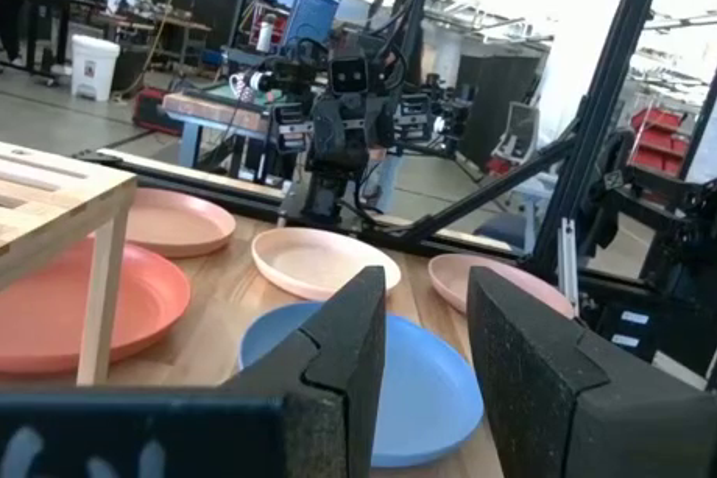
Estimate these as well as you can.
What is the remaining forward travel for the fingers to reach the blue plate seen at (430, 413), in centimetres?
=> 22.9 centimetres.
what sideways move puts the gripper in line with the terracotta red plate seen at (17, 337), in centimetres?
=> 28.9 centimetres left.
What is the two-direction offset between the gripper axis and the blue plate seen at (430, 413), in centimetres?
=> 2.5 centimetres right and 24.5 centimetres down.
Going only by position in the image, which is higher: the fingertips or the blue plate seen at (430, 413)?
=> The fingertips.
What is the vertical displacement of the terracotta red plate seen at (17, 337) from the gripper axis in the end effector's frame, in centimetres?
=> 16.9 centimetres down.
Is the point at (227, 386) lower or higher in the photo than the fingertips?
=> Lower.
